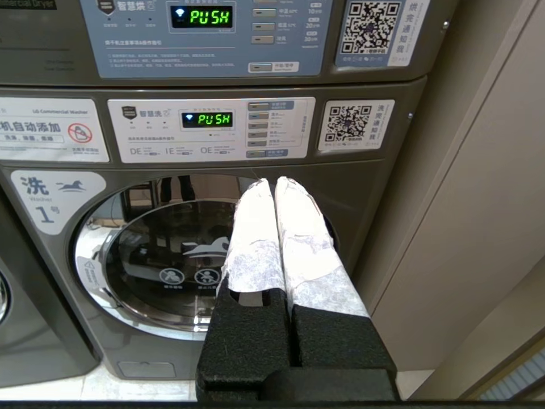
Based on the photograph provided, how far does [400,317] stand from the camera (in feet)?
3.177

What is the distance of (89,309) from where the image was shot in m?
0.824

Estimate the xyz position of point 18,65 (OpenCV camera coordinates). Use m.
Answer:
(-0.310, -0.170, 0.423)

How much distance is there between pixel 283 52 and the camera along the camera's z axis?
1.491ft

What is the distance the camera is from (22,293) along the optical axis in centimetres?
78.1

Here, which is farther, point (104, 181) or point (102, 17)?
point (104, 181)

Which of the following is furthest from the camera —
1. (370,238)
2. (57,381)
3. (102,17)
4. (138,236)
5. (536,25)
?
(57,381)

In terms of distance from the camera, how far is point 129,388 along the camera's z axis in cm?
110.6

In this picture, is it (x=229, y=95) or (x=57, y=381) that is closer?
(x=229, y=95)

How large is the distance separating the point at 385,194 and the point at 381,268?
7.50 inches

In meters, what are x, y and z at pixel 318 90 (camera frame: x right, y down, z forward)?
(0.061, -0.154, 0.502)

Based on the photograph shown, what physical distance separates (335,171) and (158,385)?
920mm

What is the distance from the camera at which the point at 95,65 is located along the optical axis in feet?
1.418

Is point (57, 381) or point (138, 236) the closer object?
point (138, 236)

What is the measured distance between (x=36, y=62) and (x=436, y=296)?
0.923 m

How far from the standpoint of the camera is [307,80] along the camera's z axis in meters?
0.487

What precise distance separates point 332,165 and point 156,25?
330 millimetres

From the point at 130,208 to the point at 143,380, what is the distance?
29.64 inches

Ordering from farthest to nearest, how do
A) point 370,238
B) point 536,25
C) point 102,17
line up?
point 370,238
point 536,25
point 102,17

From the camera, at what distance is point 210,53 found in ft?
1.441

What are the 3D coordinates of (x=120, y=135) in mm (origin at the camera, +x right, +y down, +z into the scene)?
(-215, -98, 503)

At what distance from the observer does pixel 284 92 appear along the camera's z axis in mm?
494

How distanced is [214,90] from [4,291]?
26.74 inches
